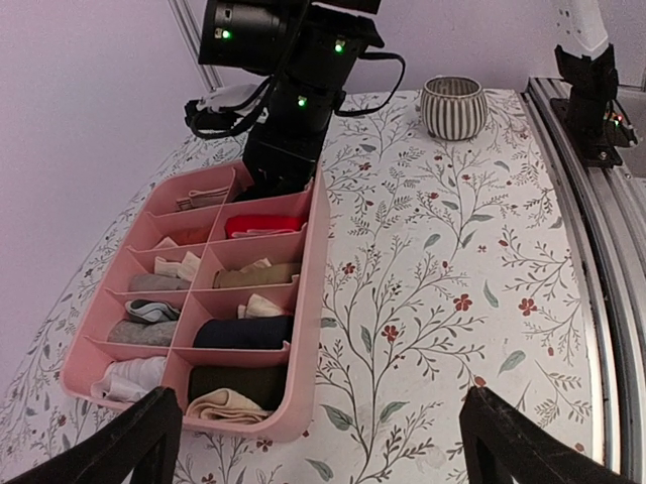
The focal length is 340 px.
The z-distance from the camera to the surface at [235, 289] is 289mm.
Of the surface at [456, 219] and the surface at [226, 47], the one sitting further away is the surface at [456, 219].
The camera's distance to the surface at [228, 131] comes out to 310mm.
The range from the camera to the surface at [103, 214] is 542mm.
